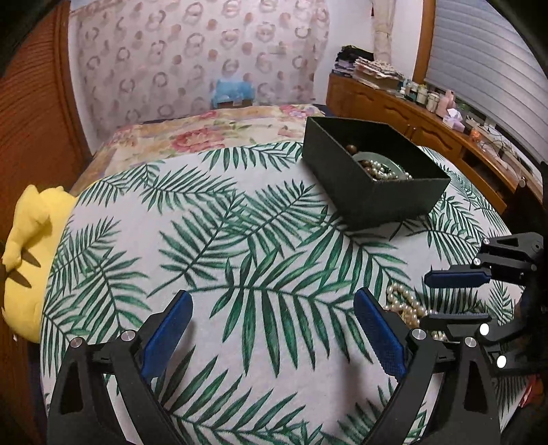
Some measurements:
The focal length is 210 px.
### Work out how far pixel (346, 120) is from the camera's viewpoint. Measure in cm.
22.0

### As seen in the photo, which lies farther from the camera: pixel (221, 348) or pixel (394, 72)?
pixel (394, 72)

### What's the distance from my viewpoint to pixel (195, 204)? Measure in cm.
19.1

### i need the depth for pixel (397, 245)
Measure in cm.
17.4

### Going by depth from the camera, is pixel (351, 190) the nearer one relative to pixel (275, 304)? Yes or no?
no

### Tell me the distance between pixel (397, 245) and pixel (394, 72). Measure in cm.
178.1

